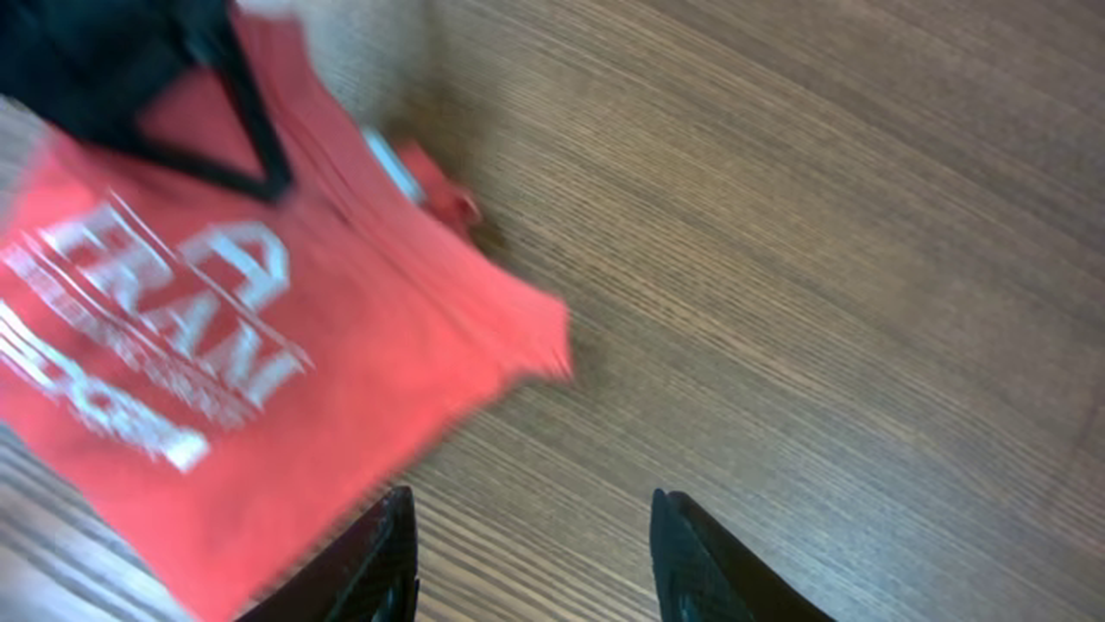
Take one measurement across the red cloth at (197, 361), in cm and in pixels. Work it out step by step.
Real span ≈ 19.7 cm
Endpoints: (72, 481), (388, 181)
Apparent span = √((388 - 72)² + (481 - 181)²) = 436 px
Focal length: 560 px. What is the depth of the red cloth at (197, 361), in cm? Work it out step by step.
Depth = focal length × real span / apparent span = 560 × 19.7 / 436 = 25.3 cm
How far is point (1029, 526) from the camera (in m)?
0.28
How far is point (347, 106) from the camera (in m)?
0.29
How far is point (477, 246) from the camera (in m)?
0.28
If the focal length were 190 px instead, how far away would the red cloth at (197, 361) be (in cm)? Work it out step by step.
Depth = focal length × real span / apparent span = 190 × 19.7 / 436 = 8.6 cm
